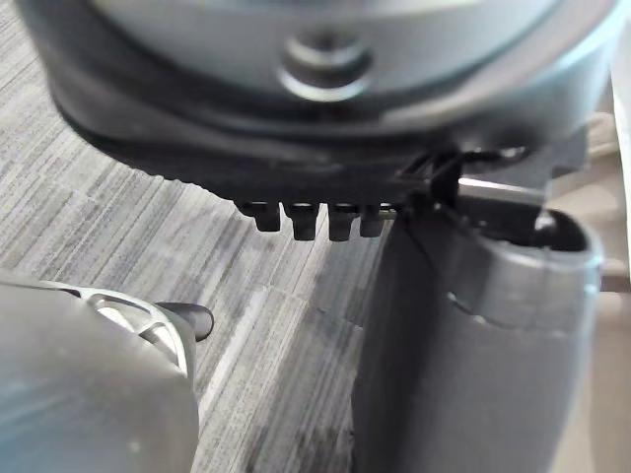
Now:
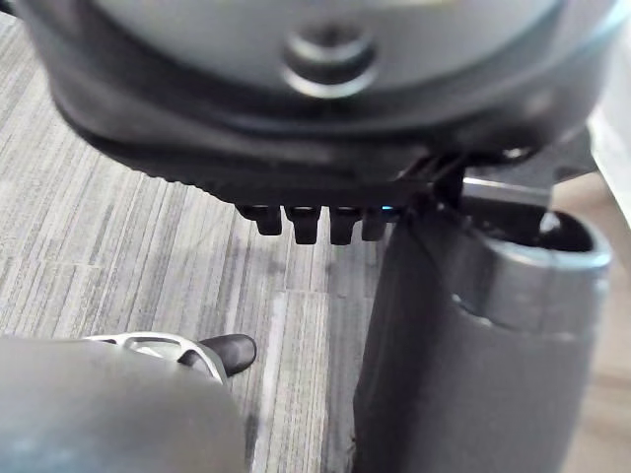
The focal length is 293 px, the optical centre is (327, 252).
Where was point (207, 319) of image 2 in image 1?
[183, 288]
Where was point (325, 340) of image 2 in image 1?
[291, 348]
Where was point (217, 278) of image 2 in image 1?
[206, 251]
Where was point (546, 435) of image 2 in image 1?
moved
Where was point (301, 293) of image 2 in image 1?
[283, 293]
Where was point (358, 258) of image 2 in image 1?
[348, 278]
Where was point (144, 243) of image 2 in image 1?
[146, 193]
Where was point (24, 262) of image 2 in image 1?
[18, 170]
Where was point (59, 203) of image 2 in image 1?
hidden
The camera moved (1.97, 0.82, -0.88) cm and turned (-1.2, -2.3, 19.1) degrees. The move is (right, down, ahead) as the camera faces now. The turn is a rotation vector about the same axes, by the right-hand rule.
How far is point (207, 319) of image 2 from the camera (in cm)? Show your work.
Same point in image 1: (183, 288)
Lens distortion: small
With the camera's turn undone = (183, 288) rotated by (1.2, 2.3, -19.1) degrees = (216, 324)
Disparity in x = 216 - 207 = 9 px, too small to triangulate
Depth ≈ 58.0 cm
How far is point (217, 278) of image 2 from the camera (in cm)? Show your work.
Same point in image 1: (206, 251)
Lens distortion: small
With the camera's turn undone = (206, 251) rotated by (1.2, 2.3, -19.1) degrees = (225, 282)
Disparity in x = 225 - 217 = 8 px, too small to triangulate
Depth ≈ 61.0 cm
